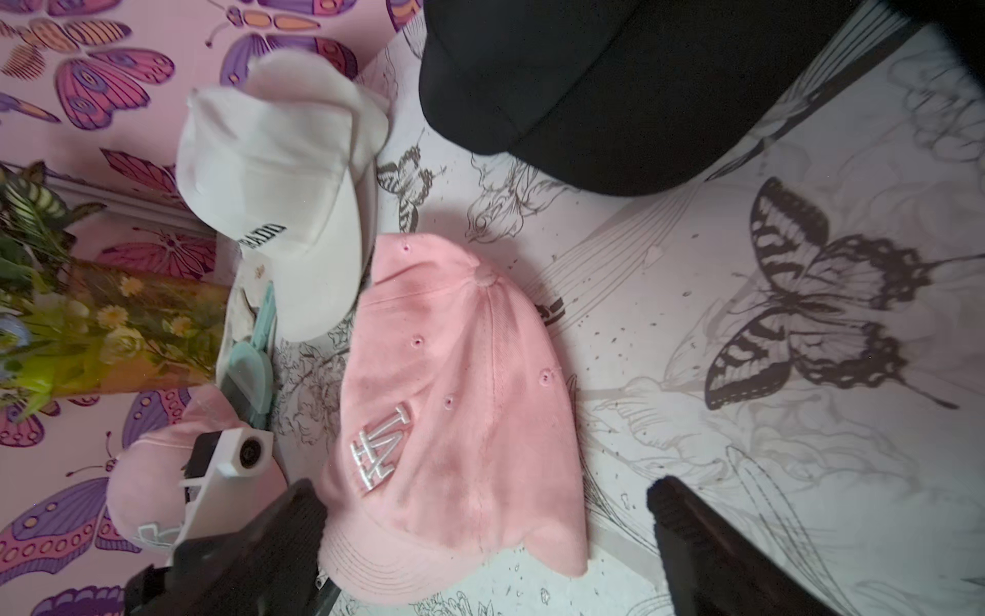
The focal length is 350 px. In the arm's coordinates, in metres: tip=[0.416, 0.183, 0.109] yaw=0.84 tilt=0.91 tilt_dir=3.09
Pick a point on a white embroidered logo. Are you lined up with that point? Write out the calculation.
White embroidered logo: at (381, 450)
Spot straight below the gripper: (611, 446)
Offset right in the image ≈ -0.100 m
Offset up in the image ≈ -0.005 m
Image right, in the arm's axes = (cos(yaw), sin(yaw)) = (cos(0.84), sin(0.84)) = (0.667, 0.745)
Image up, in the arm's axes = (-sin(yaw), cos(yaw)) = (-0.745, 0.667)
Move = offset right × image right + offset up × image up = -0.100 × (0.667, 0.745) + (-0.005) × (-0.745, 0.667) = (-0.063, -0.078) m
New position = tip + move = (0.416, 0.183) + (-0.063, -0.078) = (0.353, 0.105) m
Length of the move = √((-0.063)² + (-0.078)²) = 0.100 m
Lined up (within 0.02 m)? 0.100 ≥ 0.02, so no
